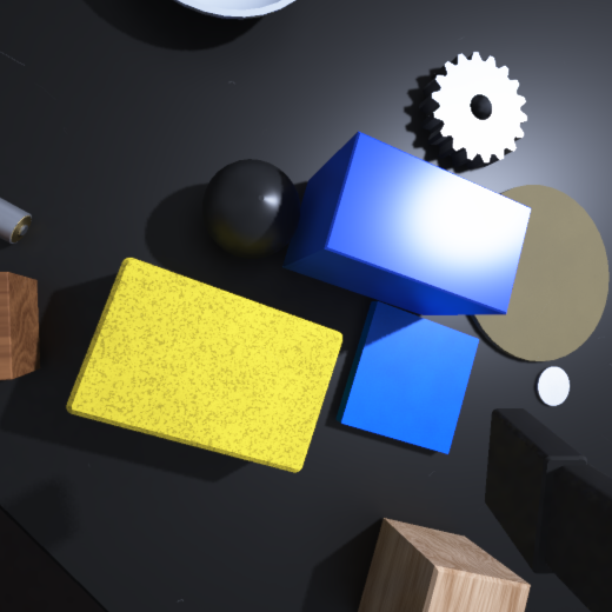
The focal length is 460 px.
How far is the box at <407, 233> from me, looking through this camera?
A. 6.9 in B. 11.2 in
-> A
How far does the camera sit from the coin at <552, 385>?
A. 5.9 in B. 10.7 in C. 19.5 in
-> B
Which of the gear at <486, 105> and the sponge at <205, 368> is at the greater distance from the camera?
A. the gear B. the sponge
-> A
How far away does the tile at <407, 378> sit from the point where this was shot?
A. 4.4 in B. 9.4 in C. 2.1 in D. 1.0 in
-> B
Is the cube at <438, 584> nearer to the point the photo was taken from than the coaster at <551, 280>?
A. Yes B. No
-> A
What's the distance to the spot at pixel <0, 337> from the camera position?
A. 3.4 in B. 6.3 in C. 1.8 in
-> B
